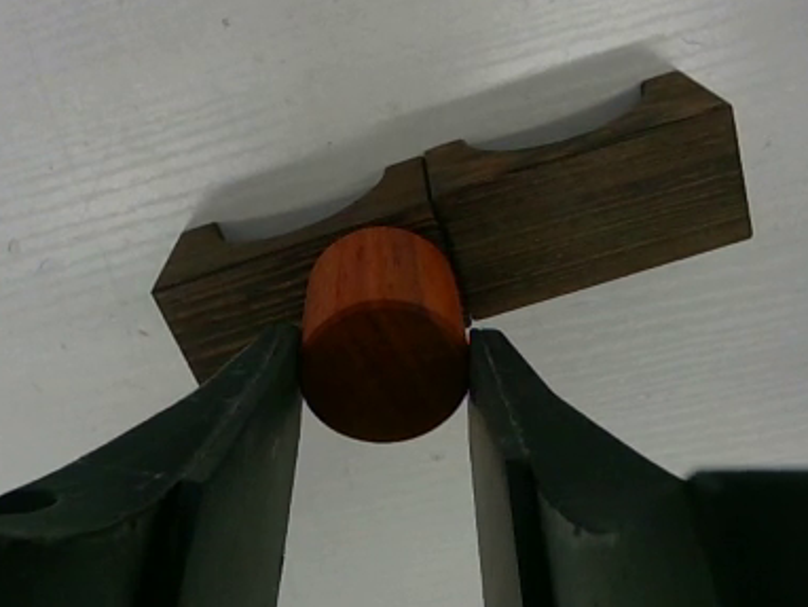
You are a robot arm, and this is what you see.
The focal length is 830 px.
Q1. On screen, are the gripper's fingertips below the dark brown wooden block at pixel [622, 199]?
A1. yes

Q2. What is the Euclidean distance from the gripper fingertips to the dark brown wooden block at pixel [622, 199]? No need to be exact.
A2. approximately 6 cm

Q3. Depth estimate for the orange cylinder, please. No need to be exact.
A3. approximately 14 cm

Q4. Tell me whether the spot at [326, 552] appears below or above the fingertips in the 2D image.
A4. below

